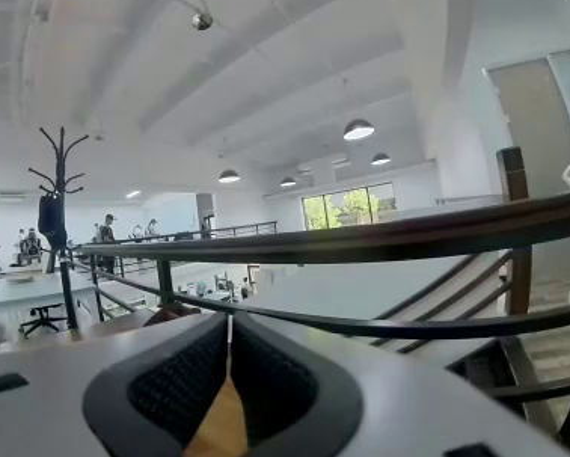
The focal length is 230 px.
Is the dark railing near (433, 228) less than 0.7 metres away from where the picture was taken? (yes/no)
Yes
which is deeper the coat stand near (61, 198) or the spot at pixel (199, 83)
spot at pixel (199, 83)
How far back from the lens is the spot at pixel (371, 47)? (in metres)
3.19
distance camera the spot at pixel (160, 264)
(in metres)
0.91
does the spot at pixel (263, 207) exceed 3 metres in distance from the camera
(yes/no)
Yes
quick check: the spot at pixel (376, 168) or the spot at pixel (159, 133) closer to cam?
spot at pixel (159, 133)
What's the z-distance of the spot at pixel (222, 70) from the camera? (in metres)
3.06
I need the actual distance from the coat stand near (61, 198) to the dark railing near (433, 228), not the on-screen one. (in metres)
1.53
